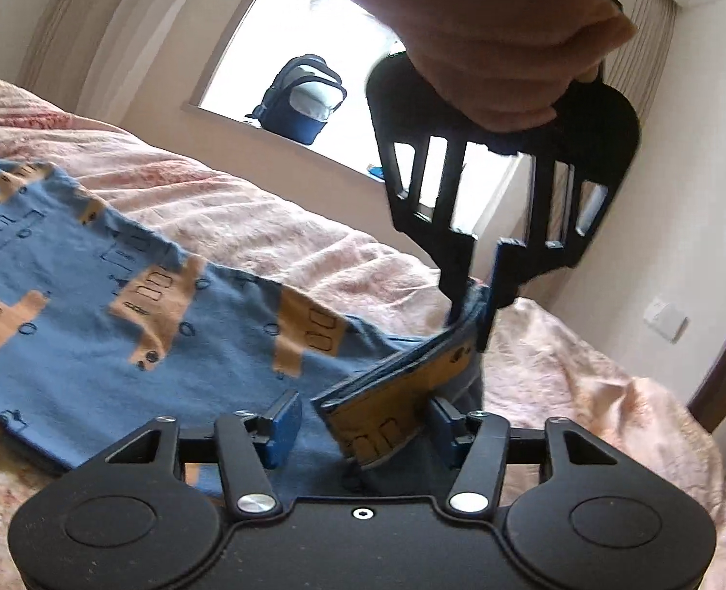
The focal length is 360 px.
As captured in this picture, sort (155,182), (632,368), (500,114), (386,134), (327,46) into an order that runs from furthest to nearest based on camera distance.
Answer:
(327,46) → (632,368) → (155,182) → (386,134) → (500,114)

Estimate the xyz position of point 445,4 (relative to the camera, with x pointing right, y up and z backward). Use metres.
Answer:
(0.019, 0.068, -0.063)

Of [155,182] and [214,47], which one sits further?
[214,47]

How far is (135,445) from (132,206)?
0.868 feet

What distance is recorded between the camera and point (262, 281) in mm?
236

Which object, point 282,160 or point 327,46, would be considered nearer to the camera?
point 282,160

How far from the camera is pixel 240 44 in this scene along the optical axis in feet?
4.89

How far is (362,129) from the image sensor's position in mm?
1996

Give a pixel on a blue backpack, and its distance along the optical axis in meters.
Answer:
[305,98], 1.522 meters

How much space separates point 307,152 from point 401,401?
1.60 metres

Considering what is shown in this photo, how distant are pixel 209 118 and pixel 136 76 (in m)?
0.50

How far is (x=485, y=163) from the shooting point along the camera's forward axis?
4.839ft

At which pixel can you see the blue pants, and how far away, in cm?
(92, 317), 15.1 cm

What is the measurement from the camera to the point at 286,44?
1.85m

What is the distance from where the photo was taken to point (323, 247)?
0.35 metres

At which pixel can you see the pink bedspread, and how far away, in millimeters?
(242,220), 322 millimeters

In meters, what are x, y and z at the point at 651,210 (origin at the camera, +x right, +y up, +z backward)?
(1.114, 0.339, -1.038)

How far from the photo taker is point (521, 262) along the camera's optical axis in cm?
16.1

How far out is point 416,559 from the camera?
0.04 m

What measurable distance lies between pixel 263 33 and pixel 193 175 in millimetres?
1897
